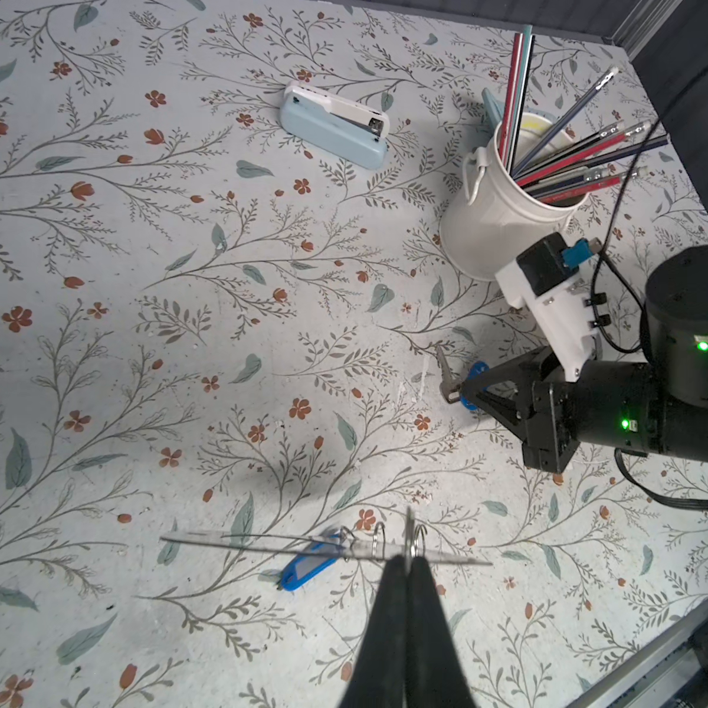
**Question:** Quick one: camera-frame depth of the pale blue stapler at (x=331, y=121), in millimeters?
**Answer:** 378

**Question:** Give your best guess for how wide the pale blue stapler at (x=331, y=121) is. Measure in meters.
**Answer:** 0.051

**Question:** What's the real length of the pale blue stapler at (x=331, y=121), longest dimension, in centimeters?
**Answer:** 10.1

